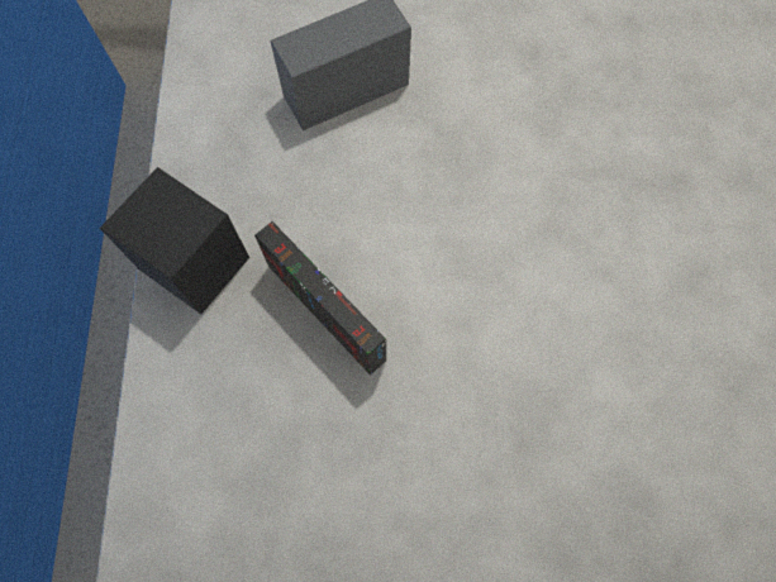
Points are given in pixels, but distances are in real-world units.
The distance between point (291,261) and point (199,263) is 2.9 inches.
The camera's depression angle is 70°.
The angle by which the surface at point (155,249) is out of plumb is 90°.
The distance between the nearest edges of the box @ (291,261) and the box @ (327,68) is 5.2 inches.
